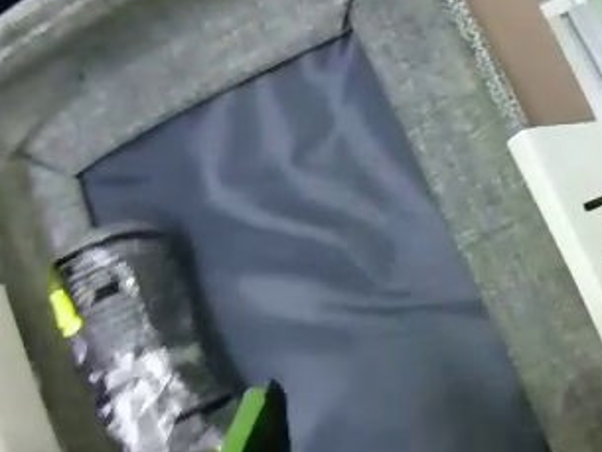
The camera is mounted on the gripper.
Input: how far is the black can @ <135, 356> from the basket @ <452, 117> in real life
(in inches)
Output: approx. 5.6 in
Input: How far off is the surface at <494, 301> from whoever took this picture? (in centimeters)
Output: approx. 24.8 cm
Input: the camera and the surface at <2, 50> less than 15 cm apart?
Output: no
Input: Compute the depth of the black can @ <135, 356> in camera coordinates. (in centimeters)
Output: approx. 25.2 cm
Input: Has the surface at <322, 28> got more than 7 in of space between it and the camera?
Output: yes
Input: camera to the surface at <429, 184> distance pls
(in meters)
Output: approx. 0.261 m
